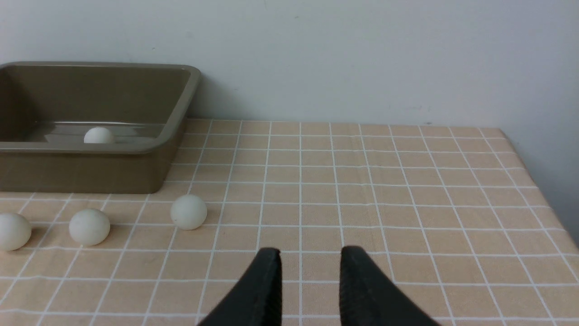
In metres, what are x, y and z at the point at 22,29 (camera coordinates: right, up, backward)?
(-0.409, 0.209, -0.609)

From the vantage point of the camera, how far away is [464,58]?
1.996 ft

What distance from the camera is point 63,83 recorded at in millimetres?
622

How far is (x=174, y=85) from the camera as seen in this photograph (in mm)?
625

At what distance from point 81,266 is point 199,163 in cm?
20.6

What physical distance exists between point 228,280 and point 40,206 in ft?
0.873

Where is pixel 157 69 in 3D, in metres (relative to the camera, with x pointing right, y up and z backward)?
(-0.209, 0.150, -0.611)

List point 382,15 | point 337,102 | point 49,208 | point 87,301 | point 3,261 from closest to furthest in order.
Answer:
1. point 87,301
2. point 3,261
3. point 49,208
4. point 382,15
5. point 337,102

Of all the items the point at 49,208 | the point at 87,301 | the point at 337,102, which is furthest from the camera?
the point at 337,102

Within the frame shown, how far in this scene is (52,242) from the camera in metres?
0.460

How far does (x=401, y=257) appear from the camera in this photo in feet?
1.486

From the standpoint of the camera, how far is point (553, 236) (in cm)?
48.2

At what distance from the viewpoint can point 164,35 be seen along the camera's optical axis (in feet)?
1.989

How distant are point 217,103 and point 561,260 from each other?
0.520 m

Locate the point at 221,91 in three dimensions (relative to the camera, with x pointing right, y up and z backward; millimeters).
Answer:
(-123, 127, -659)

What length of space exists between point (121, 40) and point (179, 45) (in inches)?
3.41

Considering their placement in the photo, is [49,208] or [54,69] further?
[54,69]

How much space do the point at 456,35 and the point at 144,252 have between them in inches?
19.83

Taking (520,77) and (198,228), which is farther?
(520,77)

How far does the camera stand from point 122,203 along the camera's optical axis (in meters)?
0.513

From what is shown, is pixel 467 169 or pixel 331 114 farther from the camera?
pixel 331 114

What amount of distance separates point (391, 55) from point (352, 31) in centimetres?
7.0

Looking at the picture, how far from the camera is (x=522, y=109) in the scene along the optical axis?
0.658m
